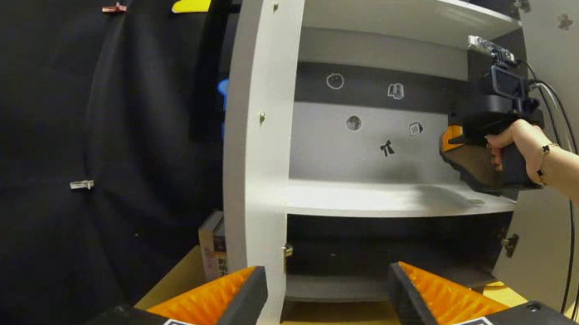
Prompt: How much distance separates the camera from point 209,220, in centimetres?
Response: Close to 59.8 centimetres.

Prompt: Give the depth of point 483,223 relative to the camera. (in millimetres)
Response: Point 483,223 sits about 507 millimetres away.

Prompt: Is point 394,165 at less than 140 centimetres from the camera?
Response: yep

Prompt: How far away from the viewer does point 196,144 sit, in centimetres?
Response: Close to 89.3 centimetres.

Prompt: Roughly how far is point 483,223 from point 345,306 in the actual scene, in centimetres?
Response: The distance is about 40.5 centimetres.

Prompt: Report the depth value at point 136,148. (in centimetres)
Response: Looks like 84.1 centimetres.

